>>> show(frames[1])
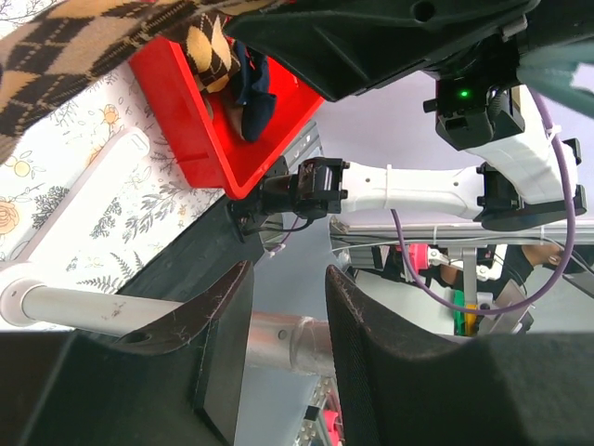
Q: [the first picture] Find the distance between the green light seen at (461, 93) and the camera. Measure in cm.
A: 27.1 cm
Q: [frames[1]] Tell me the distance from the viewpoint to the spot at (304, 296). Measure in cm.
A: 76.1 cm
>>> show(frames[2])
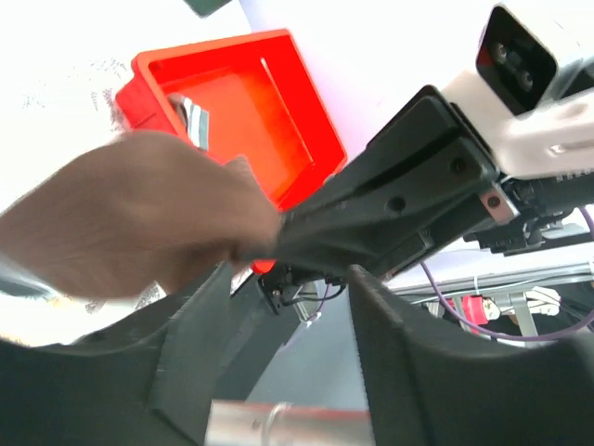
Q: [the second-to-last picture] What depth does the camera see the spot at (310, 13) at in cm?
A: 14.3 cm
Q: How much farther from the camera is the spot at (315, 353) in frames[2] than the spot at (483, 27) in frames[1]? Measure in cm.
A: 49.7 cm
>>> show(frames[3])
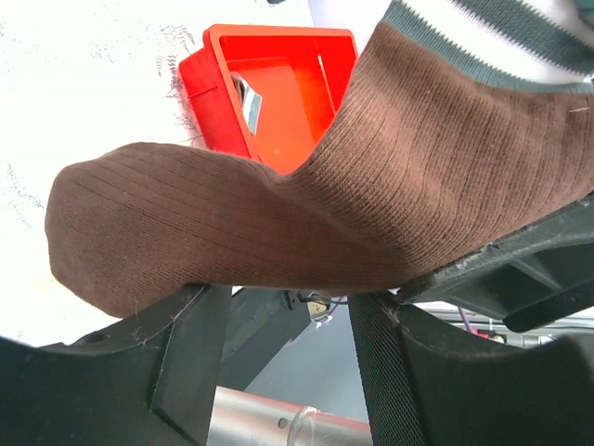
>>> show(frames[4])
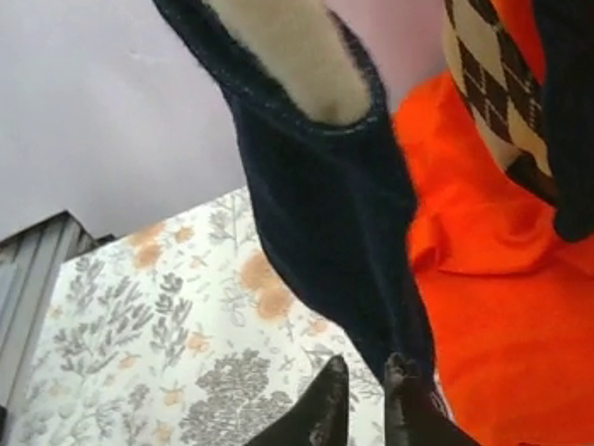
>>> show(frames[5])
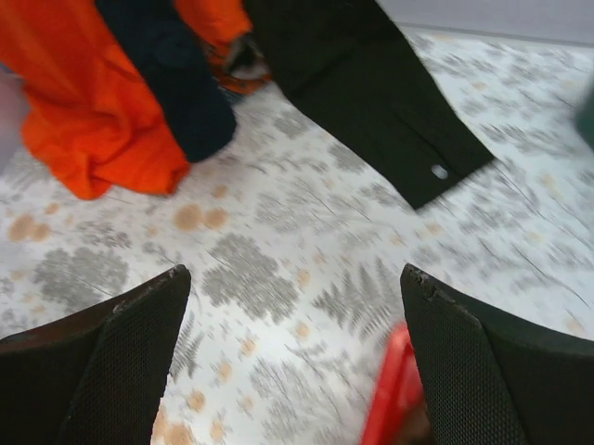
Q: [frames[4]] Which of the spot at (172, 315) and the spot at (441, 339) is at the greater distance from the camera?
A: The spot at (172, 315)
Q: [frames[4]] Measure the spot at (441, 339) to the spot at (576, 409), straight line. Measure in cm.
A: 9.4 cm
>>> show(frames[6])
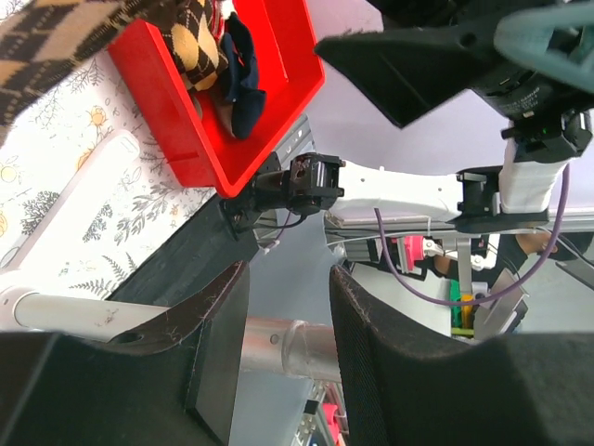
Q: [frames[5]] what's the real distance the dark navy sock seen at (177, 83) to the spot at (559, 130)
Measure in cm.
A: 41.2 cm
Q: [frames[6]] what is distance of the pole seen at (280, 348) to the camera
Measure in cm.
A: 14.8 cm
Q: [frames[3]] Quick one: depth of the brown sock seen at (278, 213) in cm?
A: 10.3 cm
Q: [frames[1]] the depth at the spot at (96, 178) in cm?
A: 32.8 cm
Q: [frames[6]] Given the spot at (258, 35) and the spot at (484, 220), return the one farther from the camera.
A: The spot at (258, 35)
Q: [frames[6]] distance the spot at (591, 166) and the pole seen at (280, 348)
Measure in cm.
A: 75.6 cm
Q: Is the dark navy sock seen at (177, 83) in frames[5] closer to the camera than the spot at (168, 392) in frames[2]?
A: No
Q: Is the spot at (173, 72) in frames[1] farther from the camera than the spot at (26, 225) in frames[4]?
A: No
